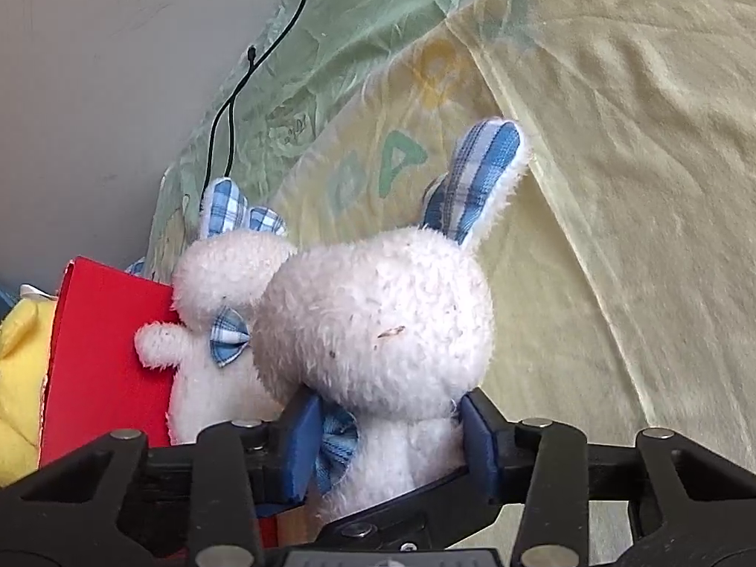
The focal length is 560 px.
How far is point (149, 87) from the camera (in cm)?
63.3
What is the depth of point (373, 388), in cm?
11.9
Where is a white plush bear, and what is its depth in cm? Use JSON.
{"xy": [224, 272], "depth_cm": 25.2}
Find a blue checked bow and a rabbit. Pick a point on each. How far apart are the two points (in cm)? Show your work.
Blue checked bow: at (339, 430), depth ≈ 12.7 cm
Rabbit: at (385, 322), depth ≈ 12.1 cm
Gap in the image plane ≈ 2.9 cm
Depth gap = 12.7 - 12.1 = 0.6 cm
Straight-line distance = sqrt(gap in the image plane^2 + depth gap^2) = sqrt(2.9^2 + 0.6^2) = 3.0 cm
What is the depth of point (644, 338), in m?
0.145
